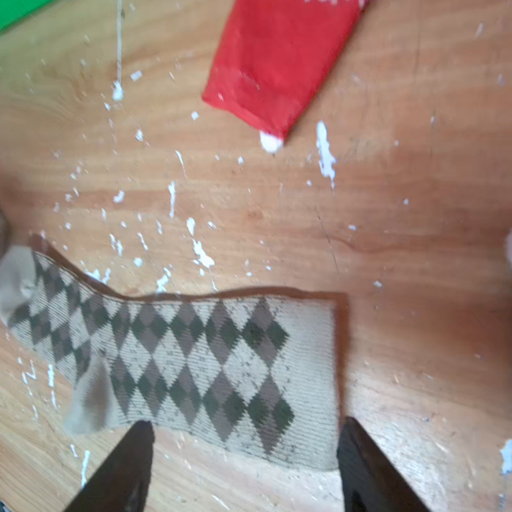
Straight-line range from the fingertips to the sock at pixel column 216, row 368: 95 millimeters.
